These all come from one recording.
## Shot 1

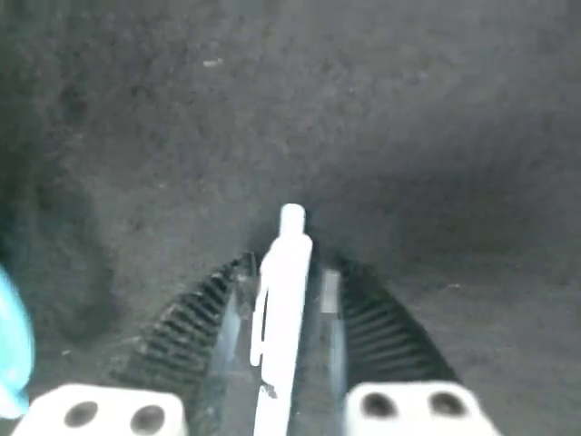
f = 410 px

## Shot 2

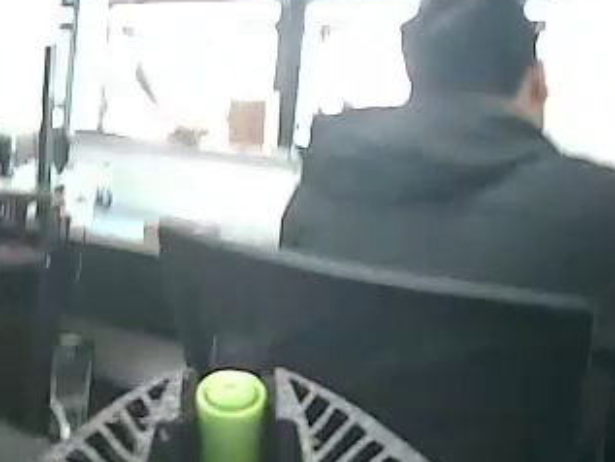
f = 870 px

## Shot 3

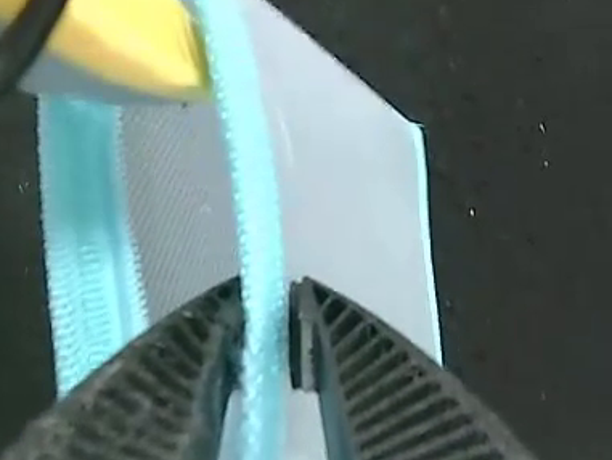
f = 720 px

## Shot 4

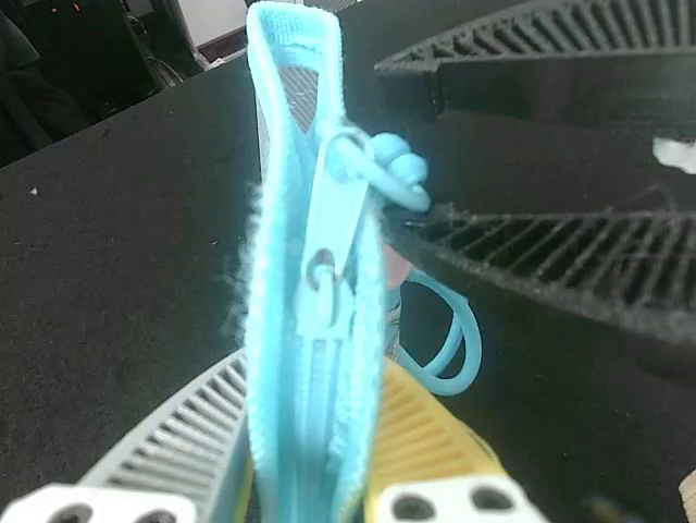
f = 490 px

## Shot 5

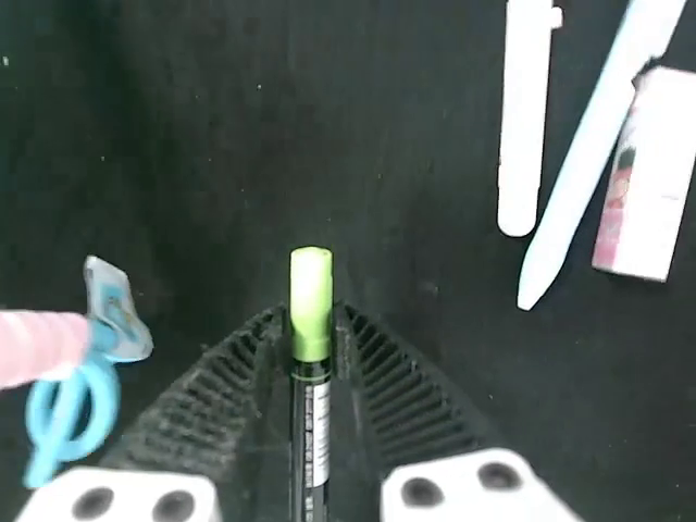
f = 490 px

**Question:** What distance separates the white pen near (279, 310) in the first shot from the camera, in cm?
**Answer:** 12.2

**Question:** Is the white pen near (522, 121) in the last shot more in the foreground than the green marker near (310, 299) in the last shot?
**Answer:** no

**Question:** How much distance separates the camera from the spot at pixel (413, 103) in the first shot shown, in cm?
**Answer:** 9.2

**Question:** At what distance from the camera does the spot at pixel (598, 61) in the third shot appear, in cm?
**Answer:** 34.5

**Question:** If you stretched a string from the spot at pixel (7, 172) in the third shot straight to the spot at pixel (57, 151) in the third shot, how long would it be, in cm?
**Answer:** 10.6

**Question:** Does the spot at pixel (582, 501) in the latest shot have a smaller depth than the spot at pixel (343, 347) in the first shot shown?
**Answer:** no

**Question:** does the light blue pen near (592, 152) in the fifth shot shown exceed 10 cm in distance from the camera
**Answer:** yes

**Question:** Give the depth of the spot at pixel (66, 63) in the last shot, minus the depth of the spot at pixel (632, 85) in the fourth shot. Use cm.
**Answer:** 5.6

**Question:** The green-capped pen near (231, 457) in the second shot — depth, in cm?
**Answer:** 12.5

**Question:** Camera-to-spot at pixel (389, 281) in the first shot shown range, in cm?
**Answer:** 12.1

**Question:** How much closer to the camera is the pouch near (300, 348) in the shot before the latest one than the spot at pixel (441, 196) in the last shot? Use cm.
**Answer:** 7.0

